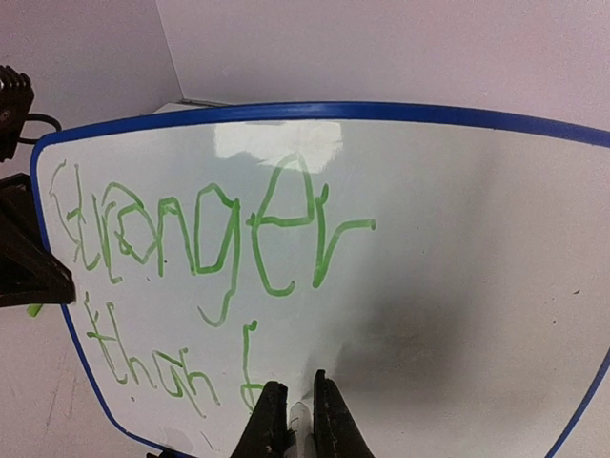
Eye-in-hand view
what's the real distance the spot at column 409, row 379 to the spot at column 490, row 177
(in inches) 3.4 inches
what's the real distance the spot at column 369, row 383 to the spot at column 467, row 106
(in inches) 15.5 inches
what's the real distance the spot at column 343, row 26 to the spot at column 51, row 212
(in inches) 16.7 inches
